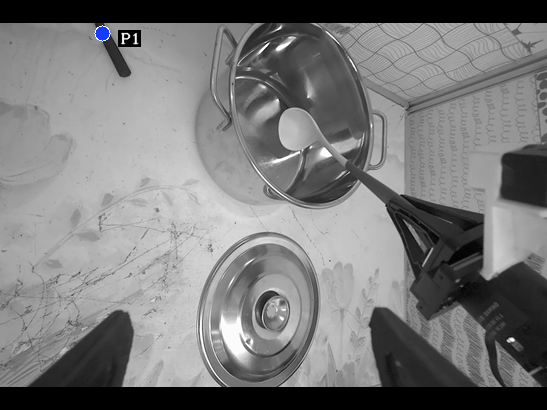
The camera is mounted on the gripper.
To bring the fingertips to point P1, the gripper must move 223 millimetres to the left, 104 millimetres up and 371 millimetres forward.
